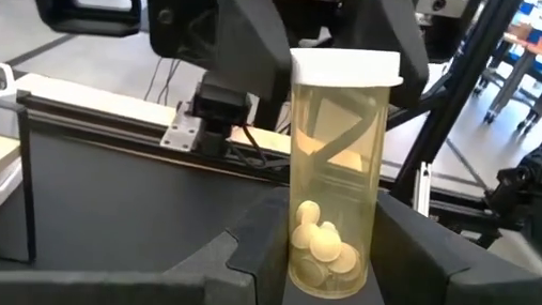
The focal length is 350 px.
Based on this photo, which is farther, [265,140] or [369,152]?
[265,140]

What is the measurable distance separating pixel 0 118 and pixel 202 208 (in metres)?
0.260

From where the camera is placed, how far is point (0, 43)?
104.47 inches

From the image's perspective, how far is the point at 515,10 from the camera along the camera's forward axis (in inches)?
18.08

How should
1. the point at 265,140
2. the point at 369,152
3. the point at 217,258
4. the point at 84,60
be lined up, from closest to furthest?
the point at 217,258 → the point at 369,152 → the point at 265,140 → the point at 84,60

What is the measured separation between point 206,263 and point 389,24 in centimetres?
8.0

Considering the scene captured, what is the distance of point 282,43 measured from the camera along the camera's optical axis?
0.276 feet

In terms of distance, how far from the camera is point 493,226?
66.6 cm

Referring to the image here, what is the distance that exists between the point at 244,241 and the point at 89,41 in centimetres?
358.7

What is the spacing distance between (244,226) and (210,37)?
3.01 inches

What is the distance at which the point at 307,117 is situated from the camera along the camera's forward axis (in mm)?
86

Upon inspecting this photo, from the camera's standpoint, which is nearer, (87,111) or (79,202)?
(79,202)

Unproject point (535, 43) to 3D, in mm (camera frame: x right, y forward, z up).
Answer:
(3049, 3755, 1260)

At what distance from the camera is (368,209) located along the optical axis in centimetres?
9.2

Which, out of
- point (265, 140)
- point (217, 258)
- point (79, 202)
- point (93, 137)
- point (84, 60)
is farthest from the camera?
point (84, 60)

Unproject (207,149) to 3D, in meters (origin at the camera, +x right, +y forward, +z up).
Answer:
(-0.107, 0.602, 0.006)

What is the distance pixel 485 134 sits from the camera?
378.7cm

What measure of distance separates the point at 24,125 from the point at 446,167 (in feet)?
10.307

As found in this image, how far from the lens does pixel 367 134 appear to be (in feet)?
0.277

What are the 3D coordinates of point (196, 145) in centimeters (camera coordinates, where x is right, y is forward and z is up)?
(-12.8, 60.7, 1.3)

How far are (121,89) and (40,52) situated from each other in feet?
2.438

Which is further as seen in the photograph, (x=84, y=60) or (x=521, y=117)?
(x=521, y=117)

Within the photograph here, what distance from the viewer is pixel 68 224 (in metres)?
0.434
